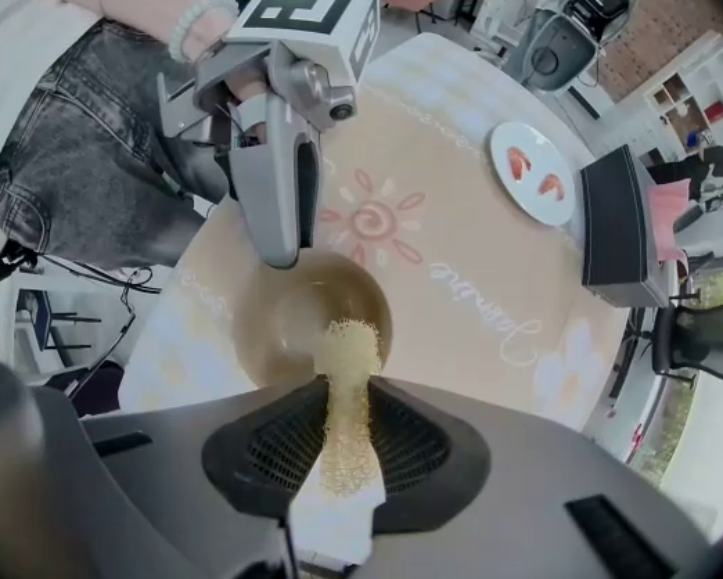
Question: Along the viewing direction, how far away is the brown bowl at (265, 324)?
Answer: I'd say 193 millimeters.

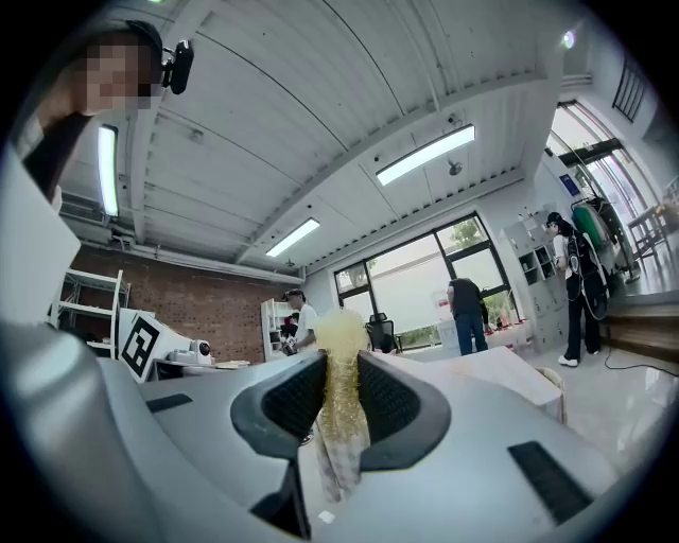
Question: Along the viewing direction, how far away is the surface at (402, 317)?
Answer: I'd say 3178 millimeters.

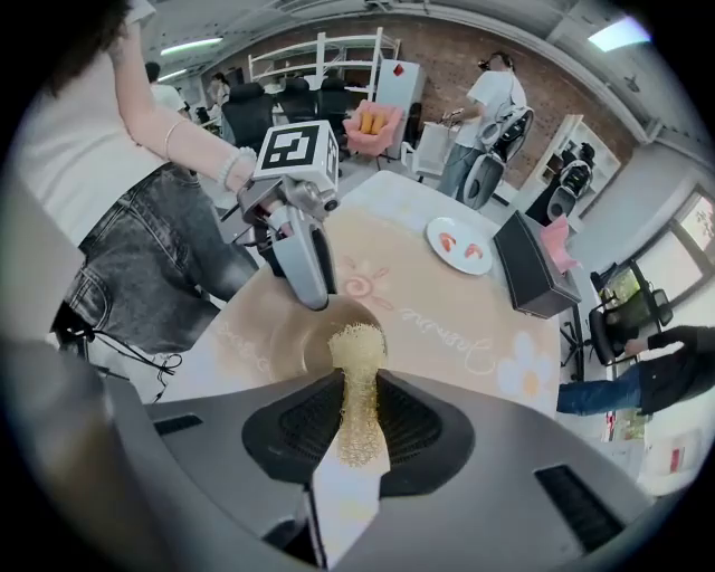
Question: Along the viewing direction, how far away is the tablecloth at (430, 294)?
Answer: I'd say 263 millimeters.

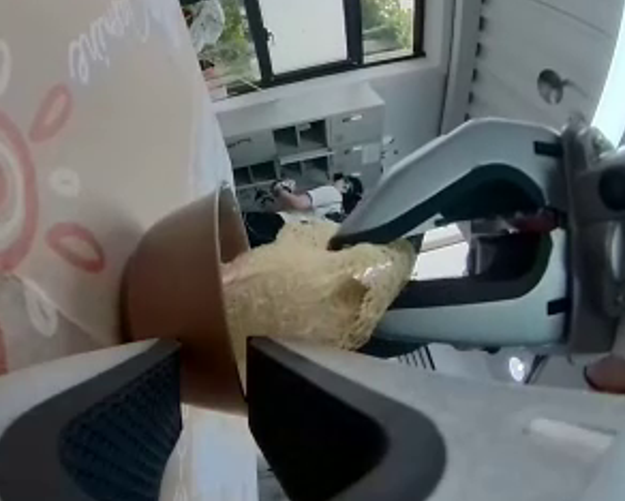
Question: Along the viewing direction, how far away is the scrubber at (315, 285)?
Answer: I'd say 112 millimeters.

